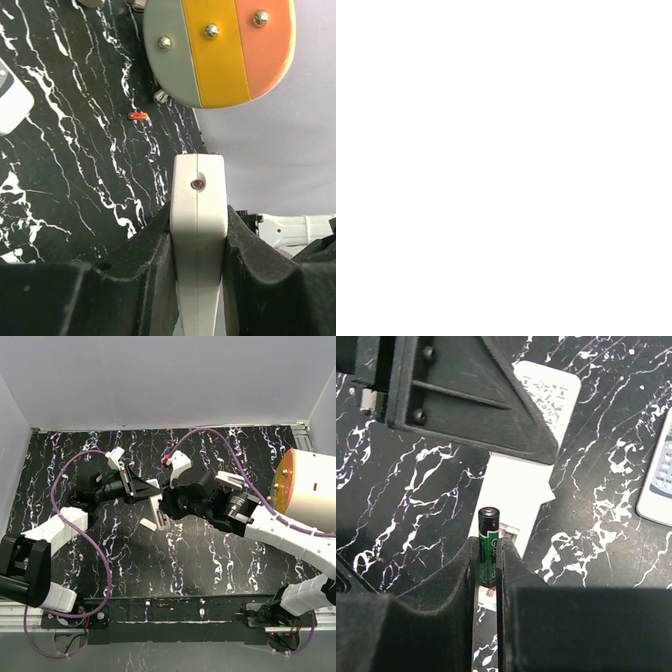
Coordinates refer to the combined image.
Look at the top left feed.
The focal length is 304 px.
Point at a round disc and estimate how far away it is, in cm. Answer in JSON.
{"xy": [220, 42], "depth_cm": 45.8}
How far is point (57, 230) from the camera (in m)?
0.316
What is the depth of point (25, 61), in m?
0.301
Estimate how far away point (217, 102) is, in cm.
48.9
